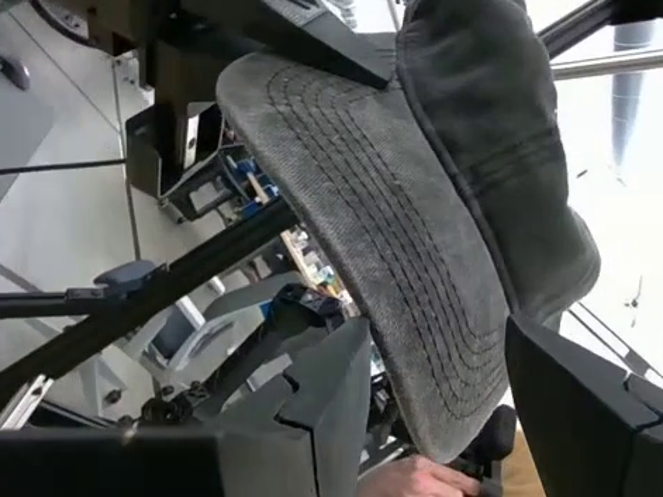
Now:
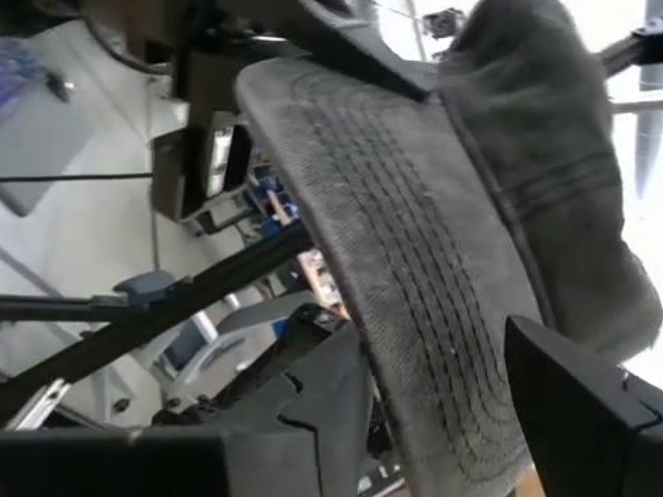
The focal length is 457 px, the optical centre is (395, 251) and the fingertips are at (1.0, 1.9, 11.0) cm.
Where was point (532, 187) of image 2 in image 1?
[486, 167]
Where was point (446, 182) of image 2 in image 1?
[412, 168]
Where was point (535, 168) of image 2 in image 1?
[487, 149]
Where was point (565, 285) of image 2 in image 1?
[515, 247]
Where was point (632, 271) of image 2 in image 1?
[573, 230]
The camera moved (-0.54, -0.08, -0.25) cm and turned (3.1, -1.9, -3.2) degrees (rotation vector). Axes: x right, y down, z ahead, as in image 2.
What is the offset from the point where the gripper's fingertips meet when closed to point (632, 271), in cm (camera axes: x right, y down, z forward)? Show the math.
In image 1: (573, 230)
Lens distortion: too large to triangulate
Estimated depth ≈ 15.3 cm
Right of the camera = (x − centre x) × depth / focal length = (632 − 395) × 15.3 / 457 = 7.9 cm
Down from the camera = (y − centre y) × depth / focal length = (271 − 251) × 15.3 / 457 = 0.7 cm
Offset = (right, down, depth) − fingertips = (7.9, 0.7, 15.3) − (1.0, 1.9, 11.0) = (6.9, -1.2, 4.3) cm
Between the fingers? no
